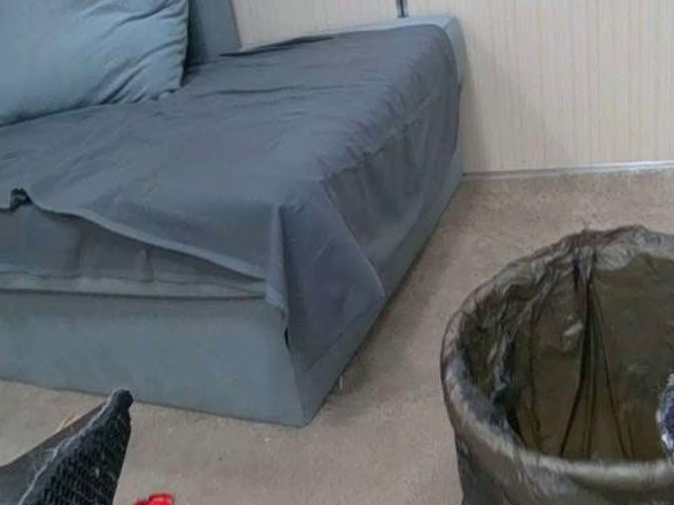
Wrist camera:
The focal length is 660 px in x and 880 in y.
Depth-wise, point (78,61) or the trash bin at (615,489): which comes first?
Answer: Point (78,61) and the trash bin at (615,489) differ in depth, and the closer of them is the trash bin at (615,489).
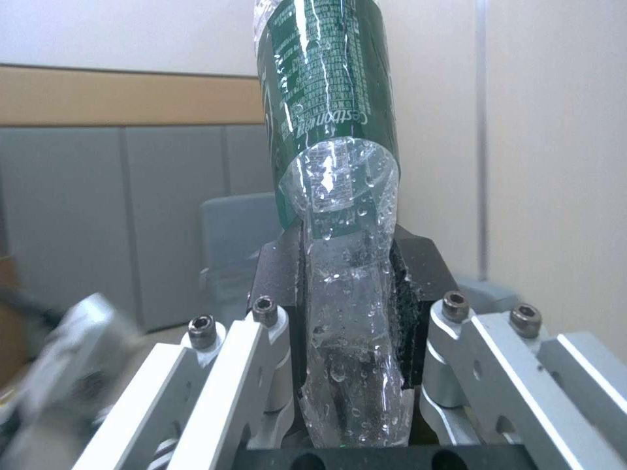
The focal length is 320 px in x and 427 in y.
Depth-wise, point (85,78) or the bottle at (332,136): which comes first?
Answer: Point (85,78) and the bottle at (332,136) differ in depth, and the closer of them is the bottle at (332,136).
